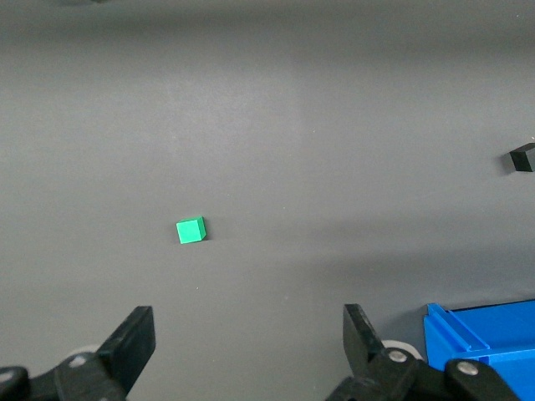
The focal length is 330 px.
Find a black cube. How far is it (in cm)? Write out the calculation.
Position in the image: (522, 158)
Opposite edges: (522, 146), (522, 170)
Span in the image = 170 − 146 = 24 px
Physical span ≈ 3.9 cm
Depth = focal length × physical span ÷ span in the image = 330 × 3.9 ÷ 24 = 53.6 cm
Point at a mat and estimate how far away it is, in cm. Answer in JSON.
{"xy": [251, 167], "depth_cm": 54.9}
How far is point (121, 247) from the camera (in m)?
0.575
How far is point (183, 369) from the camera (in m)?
0.604
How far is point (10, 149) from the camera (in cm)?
55.8
